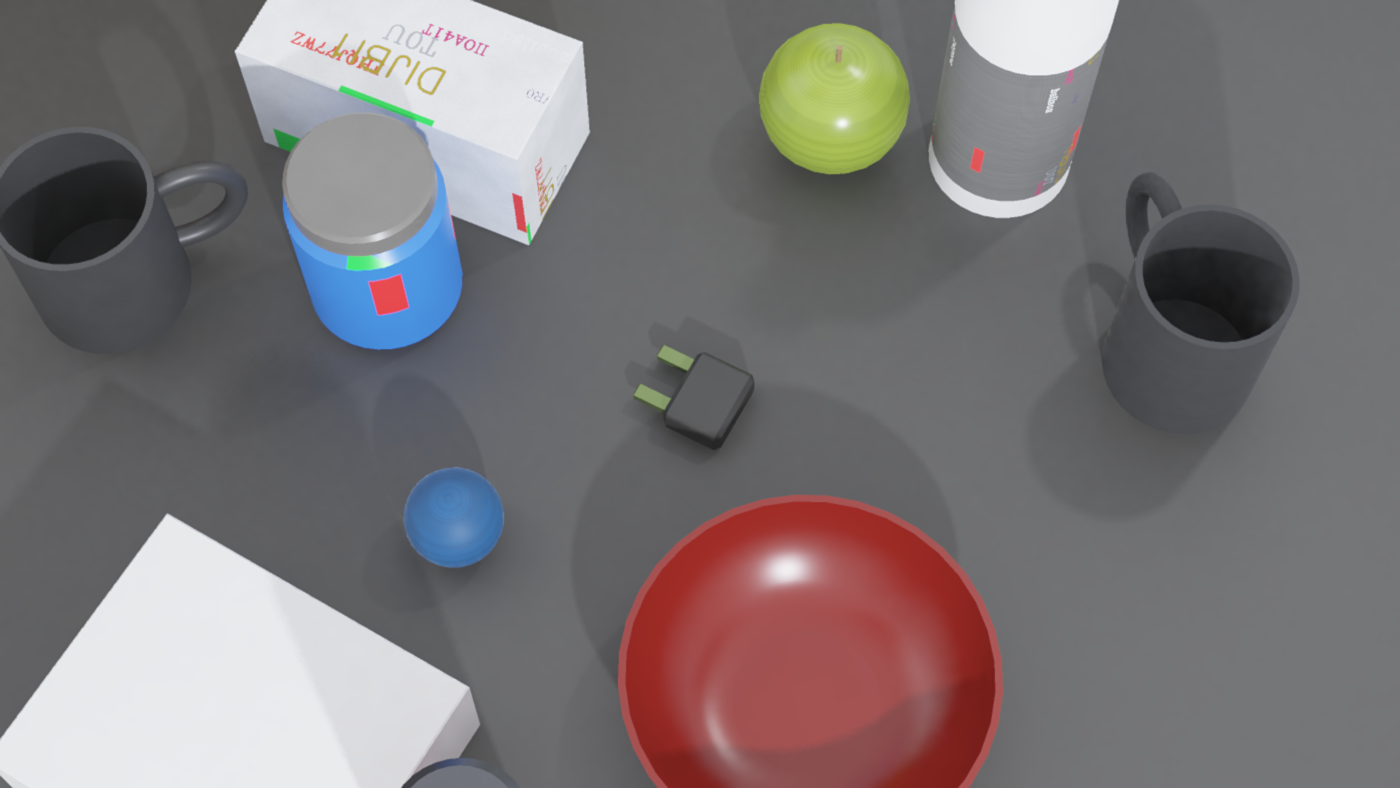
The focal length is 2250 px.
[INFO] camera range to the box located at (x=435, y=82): 99 cm
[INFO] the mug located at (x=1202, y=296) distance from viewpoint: 102 cm
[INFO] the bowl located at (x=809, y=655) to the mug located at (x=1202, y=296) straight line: 25 cm
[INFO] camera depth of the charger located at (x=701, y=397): 100 cm
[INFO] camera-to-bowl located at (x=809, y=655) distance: 96 cm
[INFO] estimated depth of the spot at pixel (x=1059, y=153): 102 cm
